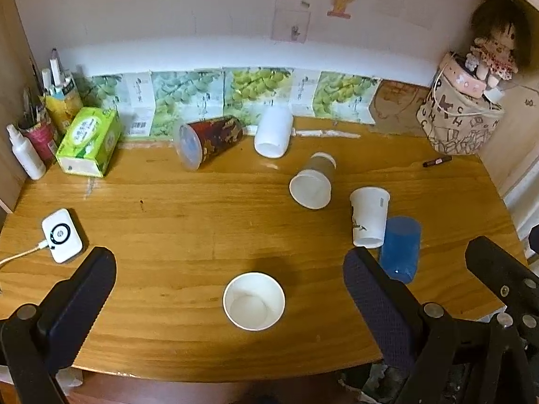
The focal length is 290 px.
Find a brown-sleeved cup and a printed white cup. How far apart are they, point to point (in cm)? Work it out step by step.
Brown-sleeved cup: at (313, 180), depth ≈ 45.8 cm
Printed white cup: at (368, 217), depth ≈ 41.3 cm
Difference across the image ≈ 10.0 cm
Depth difference = 45.8 - 41.3 = 4.5 cm
Straight-line distance = √(difference across the image² + depth difference²) = √(10.0² + 4.5²) = 11.0 cm
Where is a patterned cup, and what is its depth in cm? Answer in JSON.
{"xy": [209, 142], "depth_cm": 49.7}
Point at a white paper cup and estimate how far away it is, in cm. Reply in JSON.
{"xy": [254, 300], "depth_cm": 33.1}
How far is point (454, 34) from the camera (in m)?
0.46
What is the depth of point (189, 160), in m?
0.53
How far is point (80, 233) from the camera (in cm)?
44.3
